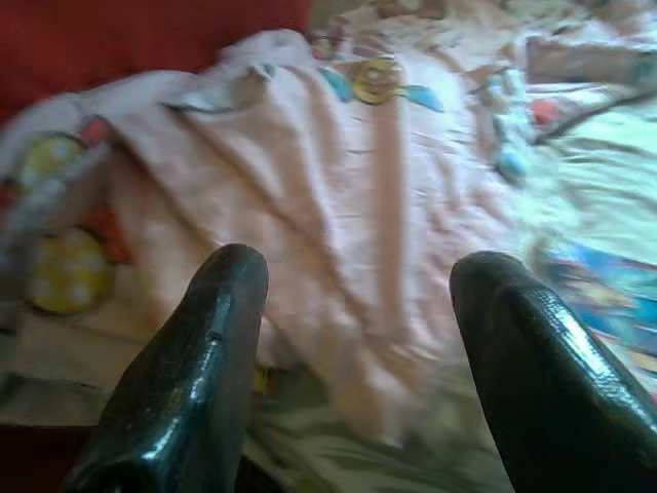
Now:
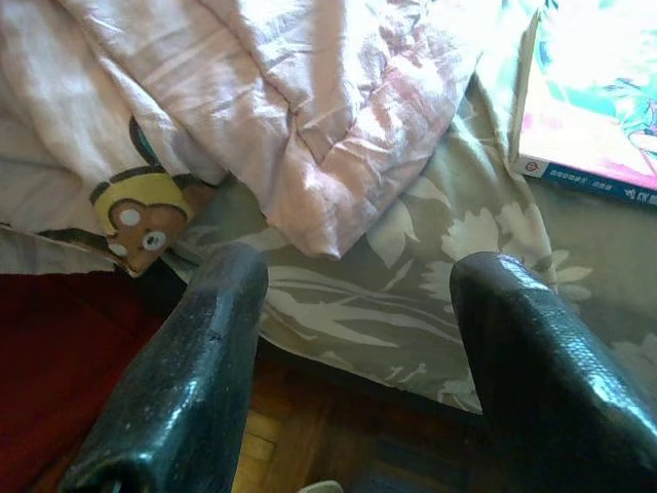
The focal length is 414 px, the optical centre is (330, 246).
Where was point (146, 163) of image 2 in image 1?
hidden
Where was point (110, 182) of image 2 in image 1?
hidden
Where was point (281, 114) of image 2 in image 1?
[353, 322]
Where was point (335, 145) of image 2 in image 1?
[393, 348]
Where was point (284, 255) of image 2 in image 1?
[335, 429]
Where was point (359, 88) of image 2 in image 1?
[416, 302]
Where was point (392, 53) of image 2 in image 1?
[436, 273]
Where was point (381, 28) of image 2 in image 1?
[427, 252]
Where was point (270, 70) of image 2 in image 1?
[346, 286]
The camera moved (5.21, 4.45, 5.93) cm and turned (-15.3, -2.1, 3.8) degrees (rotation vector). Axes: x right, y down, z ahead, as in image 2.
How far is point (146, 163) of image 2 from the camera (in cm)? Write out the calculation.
Match in image 1: hidden, so can't triangulate
Depth ≈ 21.5 cm
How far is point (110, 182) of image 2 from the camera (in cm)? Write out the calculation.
Match in image 1: hidden, so can't triangulate
Depth ≈ 21.3 cm
